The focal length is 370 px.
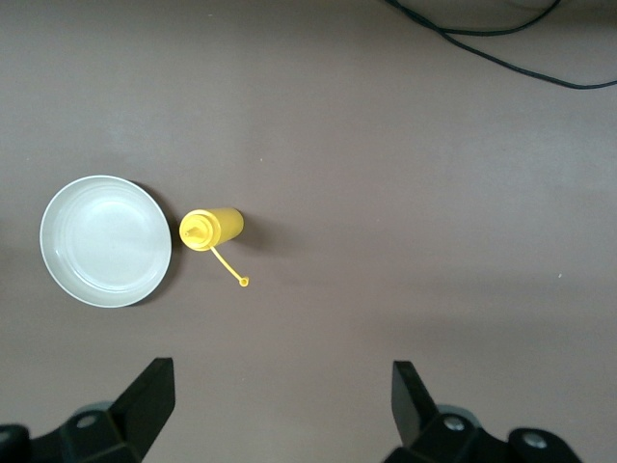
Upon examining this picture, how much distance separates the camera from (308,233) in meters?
0.560

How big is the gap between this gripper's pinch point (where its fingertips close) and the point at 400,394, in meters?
0.053

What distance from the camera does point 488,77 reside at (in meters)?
0.528

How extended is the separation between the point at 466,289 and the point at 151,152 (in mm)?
516

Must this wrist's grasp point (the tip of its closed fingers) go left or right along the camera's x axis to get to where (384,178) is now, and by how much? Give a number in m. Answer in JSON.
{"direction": "right", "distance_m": 0.118}

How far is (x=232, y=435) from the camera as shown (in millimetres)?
603

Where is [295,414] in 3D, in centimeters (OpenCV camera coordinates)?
(-2.5, 29.0, 59.5)

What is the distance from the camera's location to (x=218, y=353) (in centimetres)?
58.8

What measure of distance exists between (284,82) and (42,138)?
37.6 centimetres

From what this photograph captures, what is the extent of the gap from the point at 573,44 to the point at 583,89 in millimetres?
63

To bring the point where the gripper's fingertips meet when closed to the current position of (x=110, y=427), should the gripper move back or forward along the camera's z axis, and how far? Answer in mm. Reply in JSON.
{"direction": "back", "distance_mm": 59}

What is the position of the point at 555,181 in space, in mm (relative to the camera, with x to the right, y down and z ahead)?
(358, -75, 541)

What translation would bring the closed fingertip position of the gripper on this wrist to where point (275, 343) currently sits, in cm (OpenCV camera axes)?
(-4.5, 11.3, 41.9)

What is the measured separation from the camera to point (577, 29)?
0.516m

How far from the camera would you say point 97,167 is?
561 millimetres

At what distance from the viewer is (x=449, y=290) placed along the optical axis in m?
0.563

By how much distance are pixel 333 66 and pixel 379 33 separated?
0.079 metres

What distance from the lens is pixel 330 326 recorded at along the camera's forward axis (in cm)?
57.6

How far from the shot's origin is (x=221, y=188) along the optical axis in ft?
1.829

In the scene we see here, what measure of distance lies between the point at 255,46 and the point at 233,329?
1.388 feet

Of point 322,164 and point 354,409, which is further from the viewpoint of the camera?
point 354,409

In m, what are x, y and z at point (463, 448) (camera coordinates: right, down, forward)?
(0.039, 0.055, 0.094)

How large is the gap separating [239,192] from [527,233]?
1.420ft
